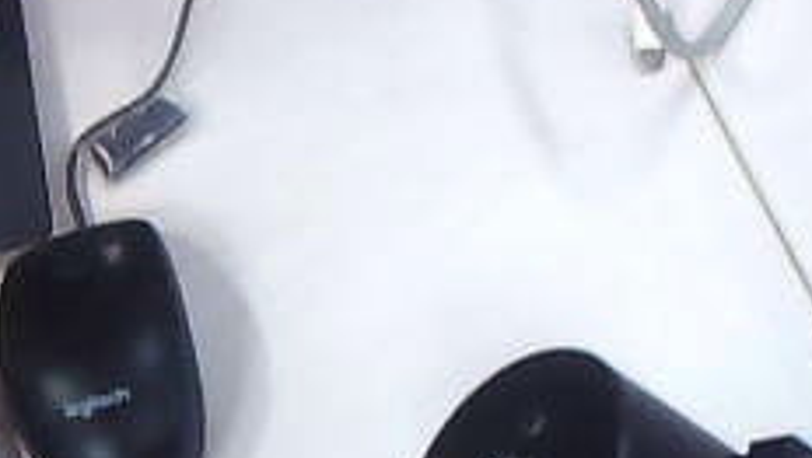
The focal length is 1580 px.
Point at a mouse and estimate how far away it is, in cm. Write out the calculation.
Pixel: (92, 326)
Edge pixels: (8, 399), (195, 353)
Size in pixels = √((195 - 8)² + (399 - 353)²) = 193 px
True size ≈ 5.9 cm
Distance from the camera = focal length × true size / size in pixels = 1580 × 5.9 / 193 = 48.3 cm
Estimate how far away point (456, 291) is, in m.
0.543
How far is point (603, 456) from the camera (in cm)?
28.6
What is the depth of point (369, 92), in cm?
58.0
